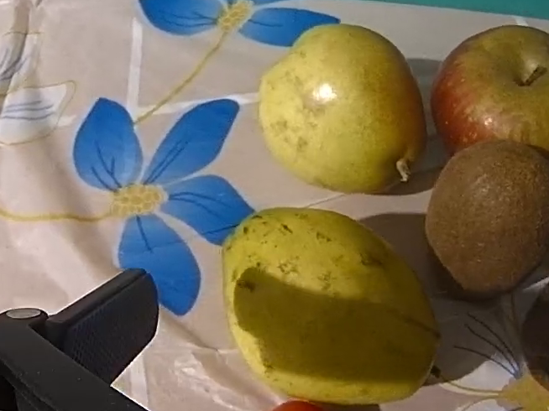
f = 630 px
check: width of the yellow pear at column 342, row 109 < 9 cm?
[a] No
[b] Yes
b

Find the distance between the yellow pear at column 342, row 109 and the brown fuzzy fruit at column 496, row 204.
[a] 3.7 cm
[b] 2.1 cm
[c] 6.5 cm
c

Which is nearer to the camera, would you say: the red-green apple or the brown fuzzy fruit at column 496, row 204?
[a] the brown fuzzy fruit
[b] the red-green apple
a

